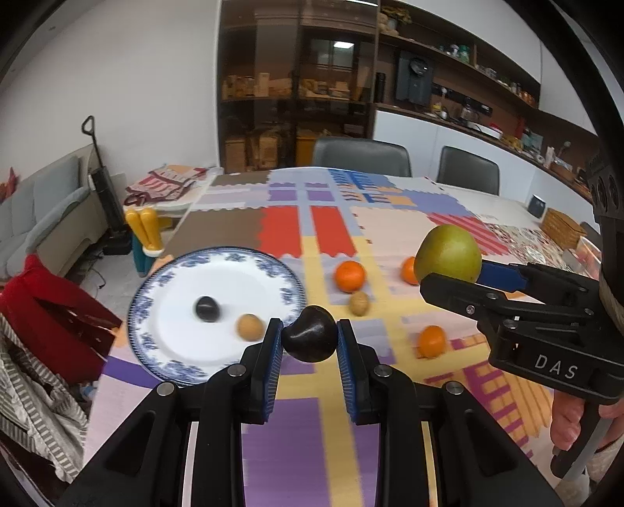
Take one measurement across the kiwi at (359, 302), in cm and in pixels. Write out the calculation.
Real size ≈ 3.0 cm
Opposite edges: (357, 316), (361, 291)
Apparent size = sqrt((361 - 357)^2 + (316 - 291)^2) = 25 px
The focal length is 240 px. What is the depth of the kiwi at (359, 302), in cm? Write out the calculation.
Distance = focal length * real size / apparent size = 240 * 3.0 / 25 = 28.8 cm
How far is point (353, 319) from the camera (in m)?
0.271
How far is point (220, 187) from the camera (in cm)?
57.8
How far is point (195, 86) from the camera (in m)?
1.105
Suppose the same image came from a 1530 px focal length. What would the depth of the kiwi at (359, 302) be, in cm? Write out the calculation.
Distance = focal length * real size / apparent size = 1530 * 3.0 / 25 = 183.6 cm
